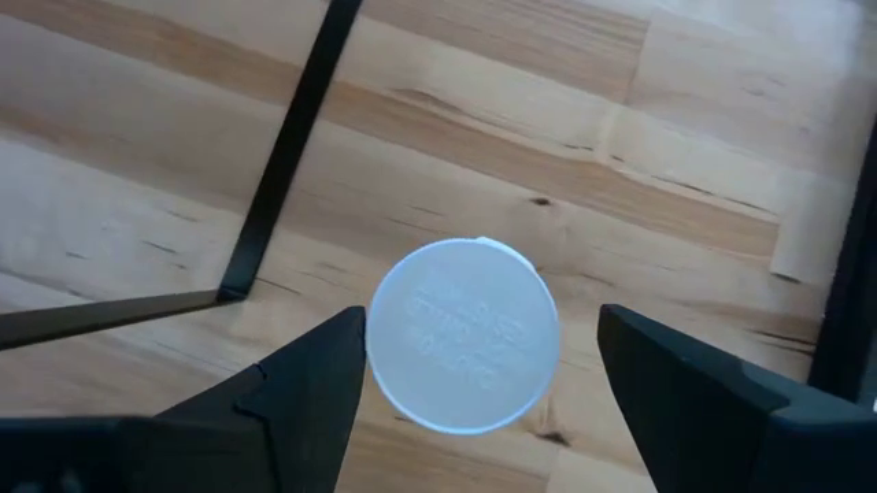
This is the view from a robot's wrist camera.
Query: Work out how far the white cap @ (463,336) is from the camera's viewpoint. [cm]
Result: 9.7
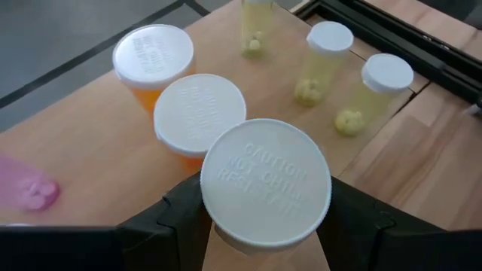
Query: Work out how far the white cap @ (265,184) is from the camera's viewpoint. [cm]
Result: 8.2
